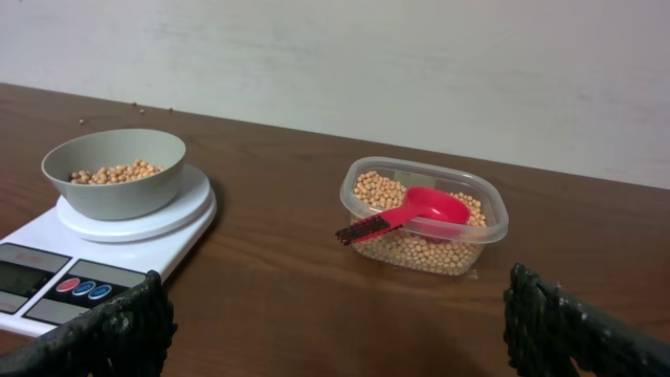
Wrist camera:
> Exercise: find the lateral displacement from the fingertips to the red scoop located at <429, 203>.
Right: 9.6 centimetres
> depth of the red scoop located at <429, 203>
~33.9 centimetres
> Is the fingertip distance to the scale located at <75, 258> shorter than 60 centimetres? (Y/N)
Y
> How much further along its pointing direction must the tool tip go to reach the level of the bowl located at <110, 148>?
~27.1 centimetres
> teleop check: sideways distance from claw to the bowl located at <110, 148>?
Left: 23.8 centimetres
